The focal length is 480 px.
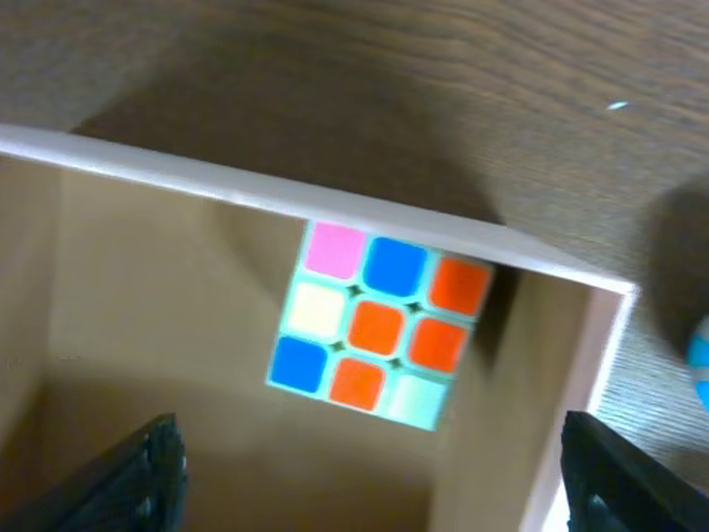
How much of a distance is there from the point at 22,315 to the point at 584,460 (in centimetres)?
20.5

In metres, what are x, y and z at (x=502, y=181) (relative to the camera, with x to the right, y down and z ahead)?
(0.059, -0.034, 0.191)

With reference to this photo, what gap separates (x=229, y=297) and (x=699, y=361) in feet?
0.60

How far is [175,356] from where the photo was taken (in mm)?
212

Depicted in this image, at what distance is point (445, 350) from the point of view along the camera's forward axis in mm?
146

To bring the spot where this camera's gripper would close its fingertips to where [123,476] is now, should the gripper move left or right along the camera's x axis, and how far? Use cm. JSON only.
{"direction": "left", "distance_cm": 3.6}

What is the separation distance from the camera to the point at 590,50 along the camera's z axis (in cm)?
18.0

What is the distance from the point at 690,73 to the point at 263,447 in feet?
0.77

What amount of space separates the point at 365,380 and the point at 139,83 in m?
0.15

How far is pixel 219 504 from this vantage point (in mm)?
224

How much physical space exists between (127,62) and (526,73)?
6.21 inches

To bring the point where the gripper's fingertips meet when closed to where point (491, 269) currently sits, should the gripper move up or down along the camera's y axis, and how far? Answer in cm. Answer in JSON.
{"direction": "up", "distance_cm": 3.3}

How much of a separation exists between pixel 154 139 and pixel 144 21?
0.05 m

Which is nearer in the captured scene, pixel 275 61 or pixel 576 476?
pixel 576 476

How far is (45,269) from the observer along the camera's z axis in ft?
0.66

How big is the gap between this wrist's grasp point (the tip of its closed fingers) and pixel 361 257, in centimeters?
5.9

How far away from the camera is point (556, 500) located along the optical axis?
4.28 inches

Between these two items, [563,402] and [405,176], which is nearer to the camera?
[563,402]

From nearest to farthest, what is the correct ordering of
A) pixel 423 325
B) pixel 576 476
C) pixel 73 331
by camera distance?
pixel 576 476
pixel 423 325
pixel 73 331

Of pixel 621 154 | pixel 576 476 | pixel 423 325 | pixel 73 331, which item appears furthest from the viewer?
pixel 73 331

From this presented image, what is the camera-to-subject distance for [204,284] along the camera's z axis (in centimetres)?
20.5

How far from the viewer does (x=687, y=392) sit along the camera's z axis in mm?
203

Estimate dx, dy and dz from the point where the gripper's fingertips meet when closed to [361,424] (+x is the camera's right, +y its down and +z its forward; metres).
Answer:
(0.002, 0.036, 0.118)

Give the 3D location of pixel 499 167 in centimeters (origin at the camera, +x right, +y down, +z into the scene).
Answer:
(5.8, -3.9, 19.0)

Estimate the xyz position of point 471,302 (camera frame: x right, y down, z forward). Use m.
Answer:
(0.035, 0.011, 0.142)

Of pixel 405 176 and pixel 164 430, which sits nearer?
pixel 164 430

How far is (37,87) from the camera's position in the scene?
7.71 inches
